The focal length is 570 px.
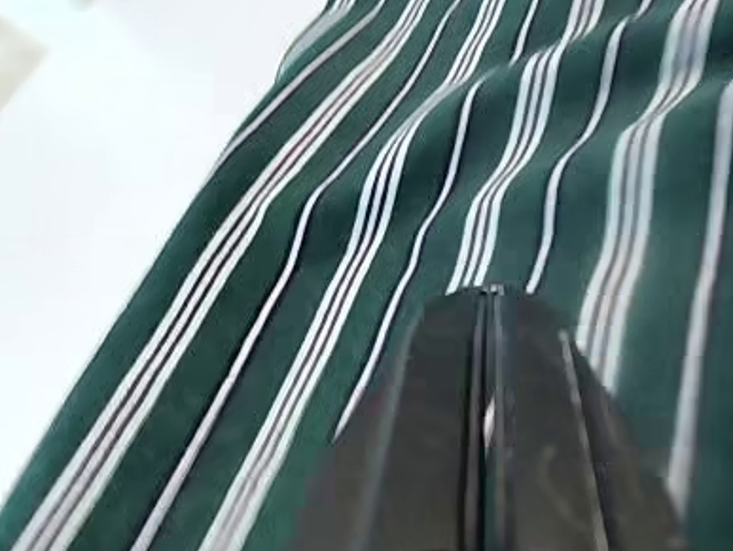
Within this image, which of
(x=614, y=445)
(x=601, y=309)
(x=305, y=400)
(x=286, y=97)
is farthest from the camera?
(x=286, y=97)

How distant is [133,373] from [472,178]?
0.366ft

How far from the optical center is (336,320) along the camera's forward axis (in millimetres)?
152

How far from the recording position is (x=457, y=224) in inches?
5.40

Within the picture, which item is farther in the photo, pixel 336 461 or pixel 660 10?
pixel 660 10

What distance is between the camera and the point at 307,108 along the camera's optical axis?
0.694 ft

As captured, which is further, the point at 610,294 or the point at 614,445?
the point at 610,294

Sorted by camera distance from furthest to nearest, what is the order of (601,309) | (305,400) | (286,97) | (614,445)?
(286,97) > (305,400) > (601,309) > (614,445)

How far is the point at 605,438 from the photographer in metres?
0.059

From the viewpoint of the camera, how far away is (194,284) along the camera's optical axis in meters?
0.185

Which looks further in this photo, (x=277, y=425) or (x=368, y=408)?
(x=277, y=425)

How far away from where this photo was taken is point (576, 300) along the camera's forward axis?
109mm

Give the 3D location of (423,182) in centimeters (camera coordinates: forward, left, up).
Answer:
(16.1, -1.6, 2.6)

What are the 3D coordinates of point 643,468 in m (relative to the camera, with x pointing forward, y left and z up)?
(0.057, -0.029, -0.020)

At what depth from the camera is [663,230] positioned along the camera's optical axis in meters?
0.107

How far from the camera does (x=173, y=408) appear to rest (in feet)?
0.545

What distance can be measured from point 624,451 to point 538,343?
0.016m

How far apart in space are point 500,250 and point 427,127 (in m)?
0.060

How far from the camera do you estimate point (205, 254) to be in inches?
7.50

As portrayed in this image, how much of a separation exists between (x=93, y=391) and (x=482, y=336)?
0.149 meters

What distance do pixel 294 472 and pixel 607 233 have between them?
3.45 inches

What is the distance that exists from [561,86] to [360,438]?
0.414ft

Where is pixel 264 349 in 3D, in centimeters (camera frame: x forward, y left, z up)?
(16.1, 2.6, -1.9)
